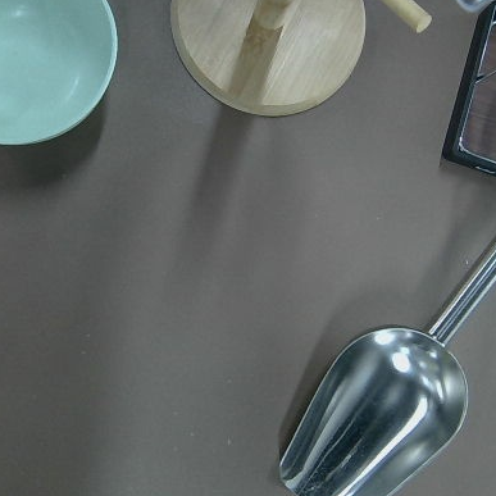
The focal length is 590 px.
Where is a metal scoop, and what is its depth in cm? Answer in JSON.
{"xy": [376, 421], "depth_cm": 41.6}
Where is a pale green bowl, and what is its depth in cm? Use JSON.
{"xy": [7, 41], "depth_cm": 42.5}
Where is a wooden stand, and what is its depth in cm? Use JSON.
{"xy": [267, 22], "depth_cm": 43.0}
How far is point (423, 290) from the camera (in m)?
0.45
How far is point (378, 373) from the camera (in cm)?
41.8
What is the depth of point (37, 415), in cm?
40.8
